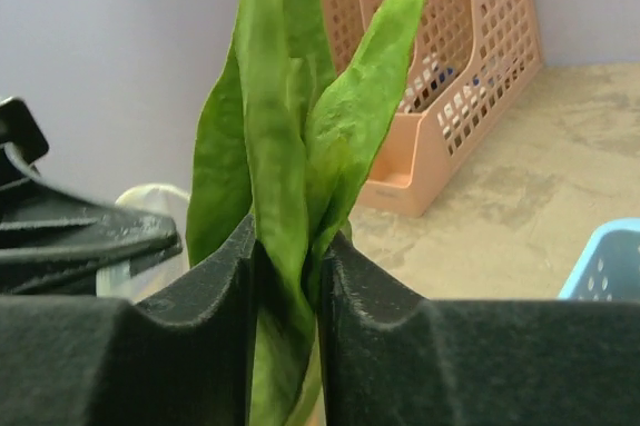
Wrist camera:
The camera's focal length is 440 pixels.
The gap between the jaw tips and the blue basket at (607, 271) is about 219 mm.
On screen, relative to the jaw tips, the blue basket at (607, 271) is lower.
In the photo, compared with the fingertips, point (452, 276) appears lower.
